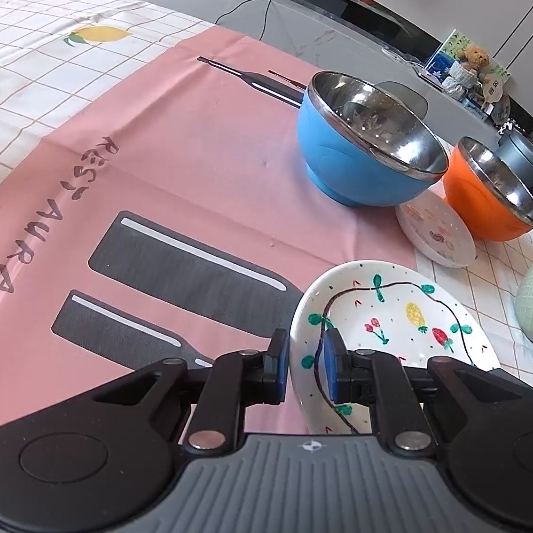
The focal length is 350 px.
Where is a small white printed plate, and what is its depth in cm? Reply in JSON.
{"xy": [436, 232], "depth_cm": 31.1}
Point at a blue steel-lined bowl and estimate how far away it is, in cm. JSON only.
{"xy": [356, 152], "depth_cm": 20.9}
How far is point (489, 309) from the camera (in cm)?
28.4
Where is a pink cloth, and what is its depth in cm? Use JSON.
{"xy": [168, 166], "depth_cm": 20.9}
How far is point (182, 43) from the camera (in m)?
0.328
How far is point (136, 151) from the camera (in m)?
0.203
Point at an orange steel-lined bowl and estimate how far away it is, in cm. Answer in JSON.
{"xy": [487, 194], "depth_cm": 29.1}
